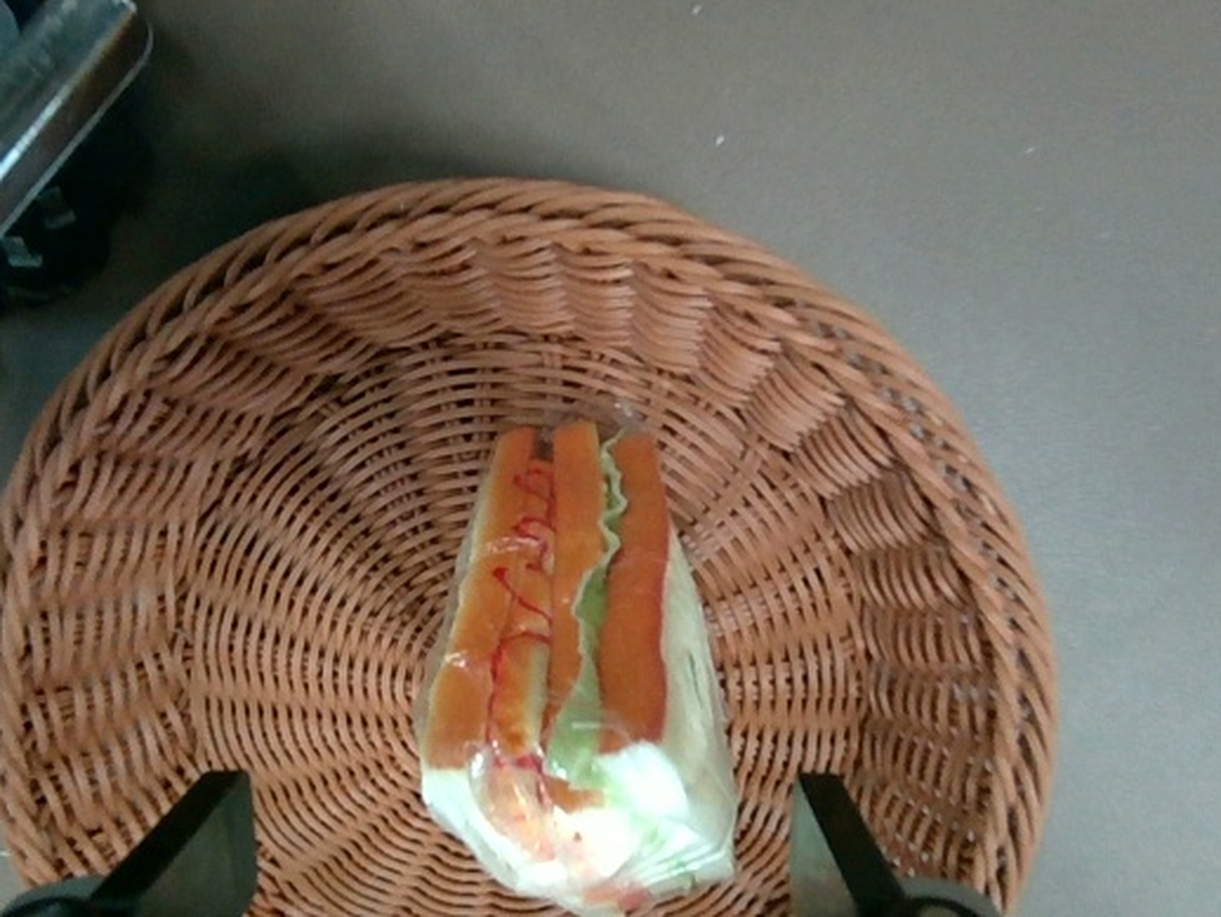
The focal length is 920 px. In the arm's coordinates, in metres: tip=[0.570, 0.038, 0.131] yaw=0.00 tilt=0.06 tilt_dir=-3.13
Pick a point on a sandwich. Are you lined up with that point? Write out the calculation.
Sandwich: pixel (569, 673)
Where the gripper would land: (531, 783)
Error right in the picture ≈ 0.006 m
Error up in the picture ≈ 0.016 m
Picture right, in the arm's axes = (cos(yaw), sin(yaw)) = (cos(0.00), sin(0.00)) = (1.000, 0.000)
Picture up, in the arm's axes = (-sin(yaw), cos(yaw)) = (0.000, 1.000)
Move = error right × picture right + error up × picture up = 0.006 × (1.000, 0.000) + 0.016 × (0.000, 1.000) = (0.006, 0.016) m
Goal = tip + move = (0.570, 0.038) + (0.006, 0.016) = (0.576, 0.054) m
Distance to move = √(0.006² + 0.016²) = 0.017 m
Lined up (within 0.02 m)? 0.017 < 0.02, so yes
